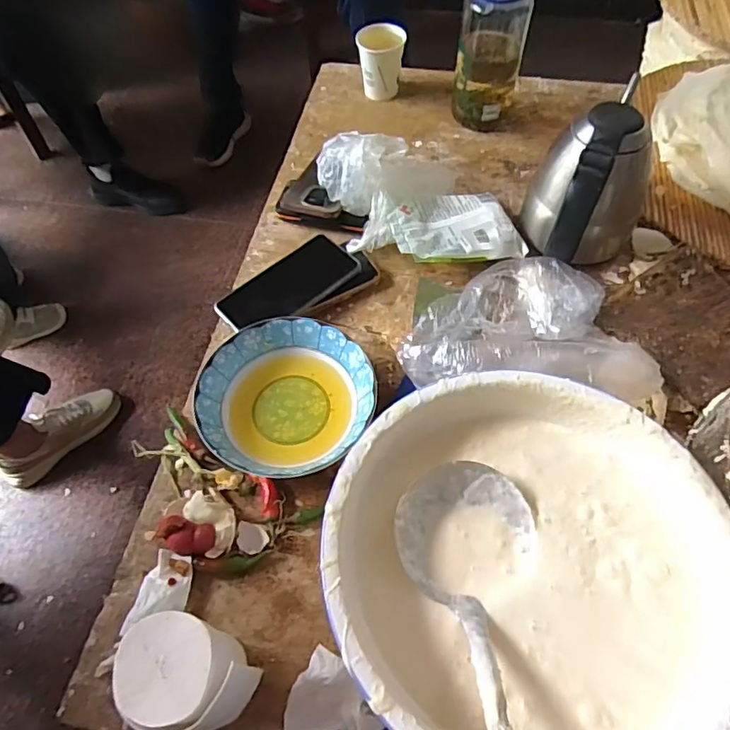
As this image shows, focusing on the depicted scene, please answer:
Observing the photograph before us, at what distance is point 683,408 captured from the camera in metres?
0.543

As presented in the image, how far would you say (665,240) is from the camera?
2.111 ft

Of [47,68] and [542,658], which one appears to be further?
[47,68]

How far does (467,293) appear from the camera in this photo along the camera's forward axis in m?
0.557

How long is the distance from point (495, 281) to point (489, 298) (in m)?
0.021

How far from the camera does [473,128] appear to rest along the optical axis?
2.586 ft

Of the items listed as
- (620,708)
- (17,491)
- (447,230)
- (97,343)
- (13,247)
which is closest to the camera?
(620,708)

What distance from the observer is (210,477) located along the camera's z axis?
51.1 centimetres

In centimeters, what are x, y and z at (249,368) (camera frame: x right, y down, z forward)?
(-12.0, 0.4, 55.6)

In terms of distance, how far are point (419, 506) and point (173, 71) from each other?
1.697m

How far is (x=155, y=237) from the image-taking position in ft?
4.317

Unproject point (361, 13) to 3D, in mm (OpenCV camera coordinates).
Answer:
(-7, -748, 1143)

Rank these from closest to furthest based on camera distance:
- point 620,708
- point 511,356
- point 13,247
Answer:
1. point 620,708
2. point 511,356
3. point 13,247

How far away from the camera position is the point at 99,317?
1.213 m

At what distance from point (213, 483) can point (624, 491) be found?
0.363 meters

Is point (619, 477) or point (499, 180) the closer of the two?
point (619, 477)

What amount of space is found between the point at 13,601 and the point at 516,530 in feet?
2.901

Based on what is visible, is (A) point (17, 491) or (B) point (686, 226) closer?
(B) point (686, 226)

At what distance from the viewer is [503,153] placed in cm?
76.7

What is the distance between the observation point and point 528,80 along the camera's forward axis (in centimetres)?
83.4

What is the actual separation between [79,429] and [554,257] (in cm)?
90.4

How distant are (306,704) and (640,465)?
32.5 centimetres

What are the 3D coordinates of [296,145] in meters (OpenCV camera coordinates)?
(-0.100, -0.321, 0.785)
